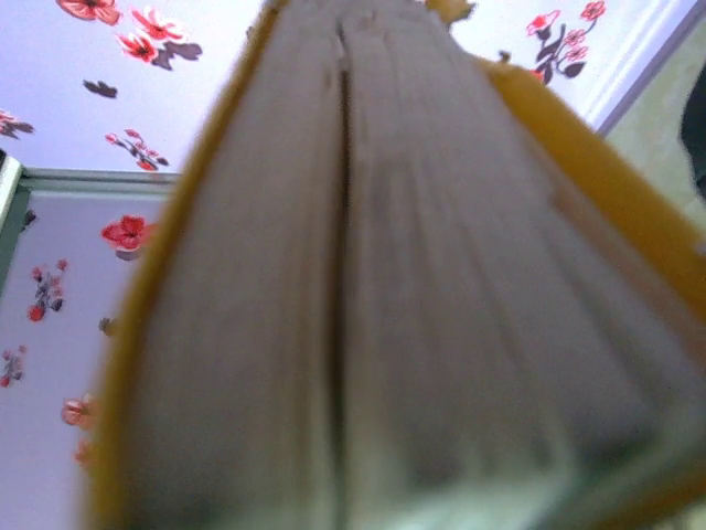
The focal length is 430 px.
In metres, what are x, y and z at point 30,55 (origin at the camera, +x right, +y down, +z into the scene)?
(-0.393, -0.253, 0.513)

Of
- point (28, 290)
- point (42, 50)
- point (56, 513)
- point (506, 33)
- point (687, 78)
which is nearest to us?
point (687, 78)

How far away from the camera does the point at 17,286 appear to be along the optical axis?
73.8 cm

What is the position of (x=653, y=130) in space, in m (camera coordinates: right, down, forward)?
(0.298, -0.135, 0.426)

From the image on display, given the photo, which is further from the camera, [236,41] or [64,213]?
[64,213]

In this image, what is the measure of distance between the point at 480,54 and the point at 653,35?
163 millimetres

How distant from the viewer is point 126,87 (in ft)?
1.822

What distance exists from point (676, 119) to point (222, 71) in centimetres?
48.2

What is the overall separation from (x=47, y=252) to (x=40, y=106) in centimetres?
26.9

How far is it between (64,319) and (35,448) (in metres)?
0.201

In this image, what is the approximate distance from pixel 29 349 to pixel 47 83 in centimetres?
42.8

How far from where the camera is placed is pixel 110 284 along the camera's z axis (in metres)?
0.729

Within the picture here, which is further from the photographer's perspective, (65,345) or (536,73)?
(65,345)

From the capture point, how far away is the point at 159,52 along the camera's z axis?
49.5 centimetres

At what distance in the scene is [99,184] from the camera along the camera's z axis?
2.502 feet

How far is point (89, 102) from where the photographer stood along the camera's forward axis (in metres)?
0.588

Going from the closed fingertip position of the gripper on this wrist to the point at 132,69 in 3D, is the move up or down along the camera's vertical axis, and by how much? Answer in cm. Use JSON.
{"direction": "up", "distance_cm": 27.8}

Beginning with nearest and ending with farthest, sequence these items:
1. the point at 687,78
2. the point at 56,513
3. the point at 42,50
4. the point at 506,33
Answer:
the point at 687,78
the point at 506,33
the point at 42,50
the point at 56,513

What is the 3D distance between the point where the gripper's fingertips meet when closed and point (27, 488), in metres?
0.794

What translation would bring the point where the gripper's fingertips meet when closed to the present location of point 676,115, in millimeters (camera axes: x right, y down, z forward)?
(294, -175, 299)

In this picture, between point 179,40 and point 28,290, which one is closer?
point 179,40

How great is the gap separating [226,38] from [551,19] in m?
0.337

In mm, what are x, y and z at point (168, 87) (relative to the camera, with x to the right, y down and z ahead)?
(-242, -229, 548)

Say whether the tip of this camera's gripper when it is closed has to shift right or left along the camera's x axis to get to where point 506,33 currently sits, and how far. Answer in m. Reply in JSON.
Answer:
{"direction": "right", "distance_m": 0.152}

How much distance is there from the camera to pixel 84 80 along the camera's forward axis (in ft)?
1.791

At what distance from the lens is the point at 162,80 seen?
53.7 centimetres

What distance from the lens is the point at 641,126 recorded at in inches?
17.65
